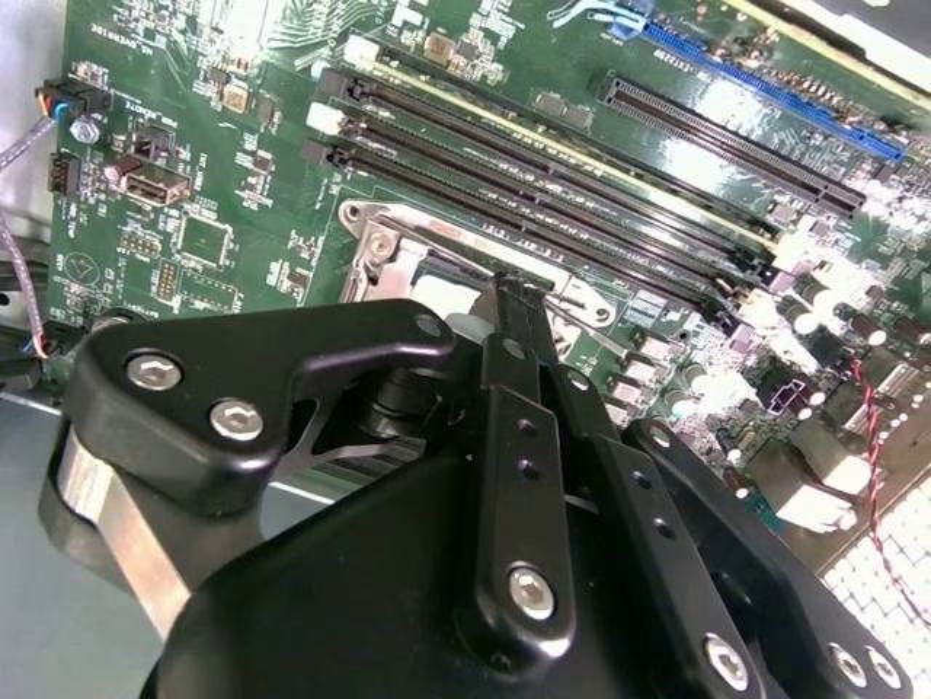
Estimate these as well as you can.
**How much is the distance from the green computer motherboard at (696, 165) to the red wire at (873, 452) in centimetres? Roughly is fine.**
11

